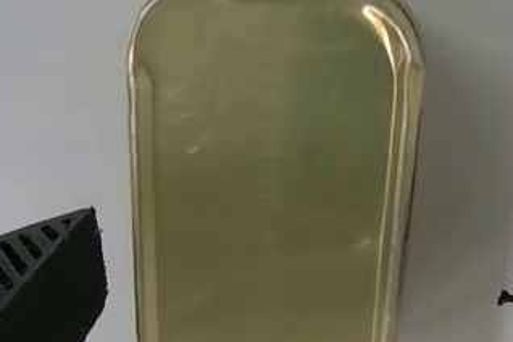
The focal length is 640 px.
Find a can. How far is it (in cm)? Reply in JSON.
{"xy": [275, 81], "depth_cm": 10.9}
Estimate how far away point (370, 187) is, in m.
0.114
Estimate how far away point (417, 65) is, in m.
0.108
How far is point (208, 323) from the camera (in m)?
0.125
